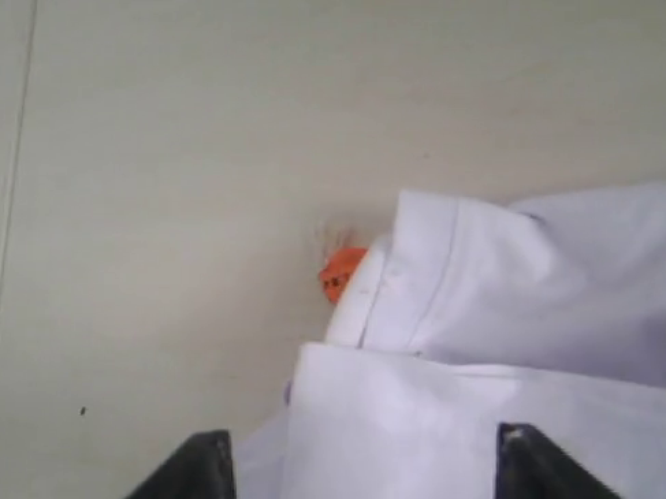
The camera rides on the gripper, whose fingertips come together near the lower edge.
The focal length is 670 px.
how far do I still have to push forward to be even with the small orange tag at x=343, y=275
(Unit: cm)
13.6
